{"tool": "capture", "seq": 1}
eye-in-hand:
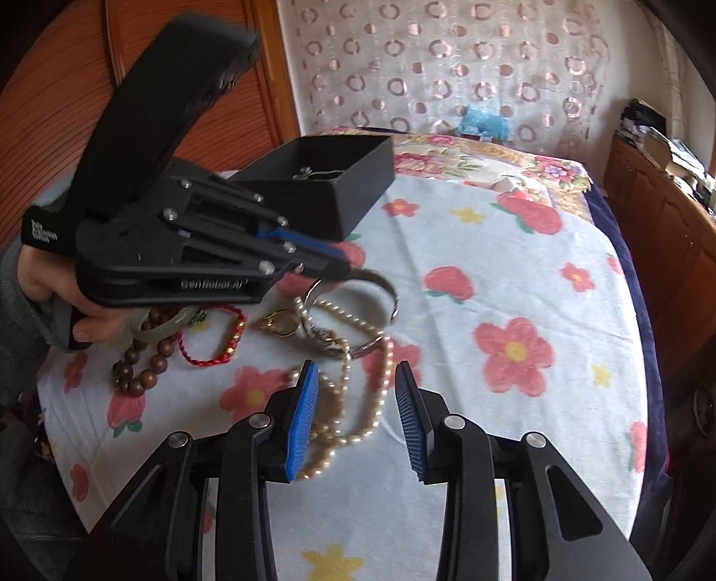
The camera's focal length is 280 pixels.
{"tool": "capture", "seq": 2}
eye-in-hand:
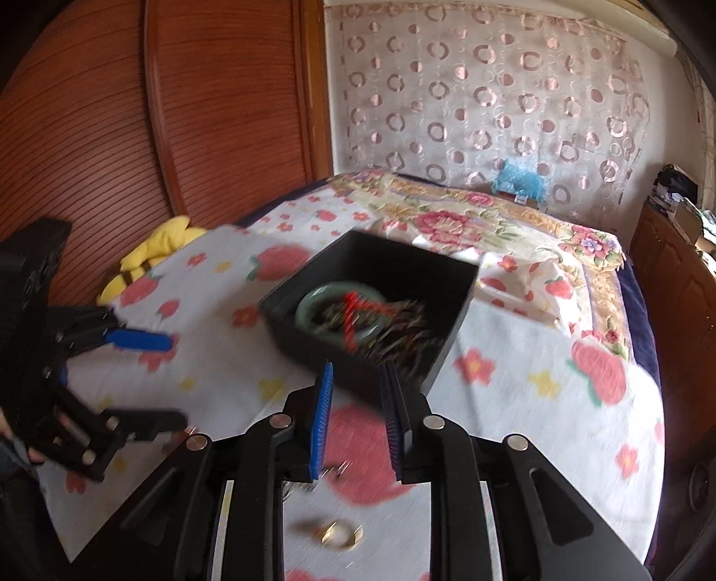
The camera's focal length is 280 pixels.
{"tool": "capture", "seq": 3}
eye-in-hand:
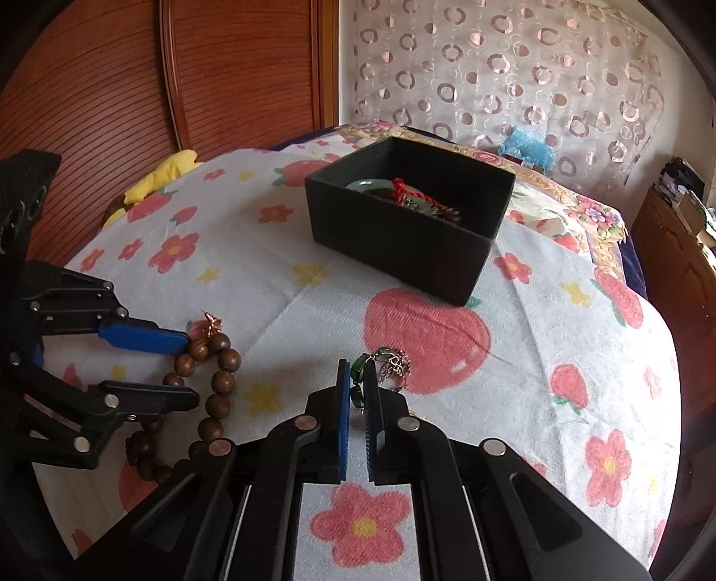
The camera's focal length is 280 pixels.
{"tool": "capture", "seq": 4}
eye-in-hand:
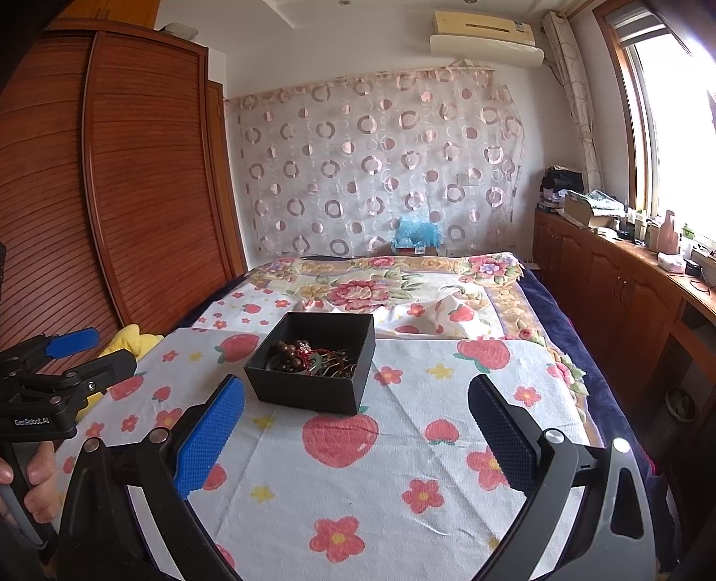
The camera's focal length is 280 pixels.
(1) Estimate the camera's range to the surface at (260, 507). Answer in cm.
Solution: about 18.5 centimetres
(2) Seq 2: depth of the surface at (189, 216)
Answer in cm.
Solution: about 79.4 centimetres
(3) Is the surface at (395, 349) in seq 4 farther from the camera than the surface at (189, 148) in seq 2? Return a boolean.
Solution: false
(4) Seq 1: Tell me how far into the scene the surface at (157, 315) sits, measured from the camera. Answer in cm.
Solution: about 18.7 centimetres
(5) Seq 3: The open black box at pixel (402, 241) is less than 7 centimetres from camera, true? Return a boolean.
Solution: false
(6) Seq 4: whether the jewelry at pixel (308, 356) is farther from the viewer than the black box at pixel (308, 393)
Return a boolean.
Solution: true
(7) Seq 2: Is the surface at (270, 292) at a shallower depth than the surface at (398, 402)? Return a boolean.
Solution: false
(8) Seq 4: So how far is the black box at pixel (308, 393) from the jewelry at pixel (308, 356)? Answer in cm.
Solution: about 6.4 centimetres
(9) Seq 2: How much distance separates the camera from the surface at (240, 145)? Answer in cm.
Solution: about 86.3 centimetres
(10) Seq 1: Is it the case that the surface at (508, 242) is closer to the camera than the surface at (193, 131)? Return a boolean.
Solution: true
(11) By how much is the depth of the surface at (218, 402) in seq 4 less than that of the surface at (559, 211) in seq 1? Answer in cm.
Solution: 14.7 centimetres
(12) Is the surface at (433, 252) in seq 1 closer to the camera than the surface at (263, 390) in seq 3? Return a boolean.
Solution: false
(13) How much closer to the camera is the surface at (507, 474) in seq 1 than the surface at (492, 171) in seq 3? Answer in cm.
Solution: 13.8 centimetres
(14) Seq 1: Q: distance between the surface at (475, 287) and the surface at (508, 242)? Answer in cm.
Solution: about 6.8 centimetres
